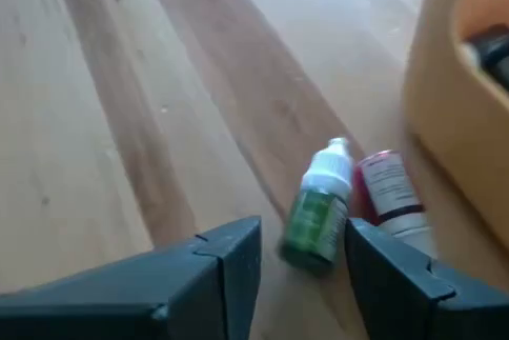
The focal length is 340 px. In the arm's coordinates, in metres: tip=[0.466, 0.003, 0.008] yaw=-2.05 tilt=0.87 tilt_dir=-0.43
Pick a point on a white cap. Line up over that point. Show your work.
White cap: pixel (328, 172)
Going straight down, the gripper lands at: (307, 230)
Error right in the picture ~ 0.007 m
Error up in the picture ~ 0.017 m
Picture right, in the arm's axes = (cos(yaw), sin(yaw)) = (cos(-2.05), sin(-2.05)) = (-0.461, -0.887)
Picture up, in the arm's axes = (-sin(yaw), cos(yaw)) = (0.887, -0.461)
Move = error right * picture right + error up * picture up = 0.007 * (-0.461, -0.887) + 0.017 * (0.887, -0.461) = (0.012, -0.014) m
New position = tip + move = (0.466, 0.003) + (0.012, -0.014) = (0.478, -0.011) m
Distance to move = sqrt(0.012**2 + (-0.014)**2) = 0.018 m
Already lined up (within 0.02 m)? 0.018 < 0.02, so yes
